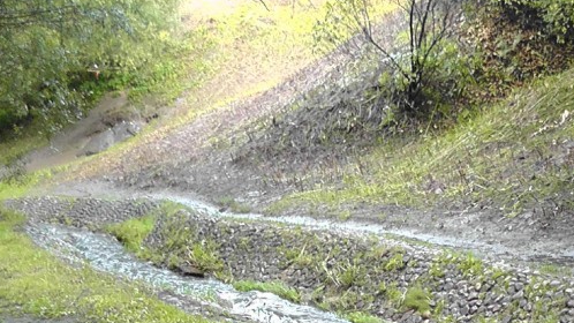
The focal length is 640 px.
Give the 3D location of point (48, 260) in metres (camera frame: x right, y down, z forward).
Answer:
(-5.01, 2.07, 14.19)

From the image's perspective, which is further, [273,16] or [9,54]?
[273,16]

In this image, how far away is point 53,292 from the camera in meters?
11.5

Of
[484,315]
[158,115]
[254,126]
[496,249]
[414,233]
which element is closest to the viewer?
[484,315]

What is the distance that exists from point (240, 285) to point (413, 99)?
10.0 m

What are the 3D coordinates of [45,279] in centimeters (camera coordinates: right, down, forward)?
(-443, 216, 1238)

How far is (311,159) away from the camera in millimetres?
22160

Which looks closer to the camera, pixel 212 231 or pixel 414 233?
pixel 414 233

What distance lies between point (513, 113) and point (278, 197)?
7303 millimetres

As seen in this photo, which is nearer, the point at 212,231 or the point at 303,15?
the point at 212,231

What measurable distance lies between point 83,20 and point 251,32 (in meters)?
25.1

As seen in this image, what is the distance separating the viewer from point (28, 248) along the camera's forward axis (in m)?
15.4

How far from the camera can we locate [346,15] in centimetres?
2048

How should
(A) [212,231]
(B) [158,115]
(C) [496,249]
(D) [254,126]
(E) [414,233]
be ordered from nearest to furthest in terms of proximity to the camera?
1. (C) [496,249]
2. (E) [414,233]
3. (A) [212,231]
4. (D) [254,126]
5. (B) [158,115]

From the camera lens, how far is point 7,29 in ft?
66.1

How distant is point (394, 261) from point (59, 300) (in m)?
5.79

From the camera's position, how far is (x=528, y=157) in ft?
46.7

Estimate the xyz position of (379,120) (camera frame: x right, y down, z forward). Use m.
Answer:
(3.12, -1.37, 21.42)

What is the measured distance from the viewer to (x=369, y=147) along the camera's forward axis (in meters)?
20.9

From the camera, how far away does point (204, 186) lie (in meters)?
23.5

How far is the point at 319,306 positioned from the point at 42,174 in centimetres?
2481

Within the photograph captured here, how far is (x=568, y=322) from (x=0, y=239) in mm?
13352

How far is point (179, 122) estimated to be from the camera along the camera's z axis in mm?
35298
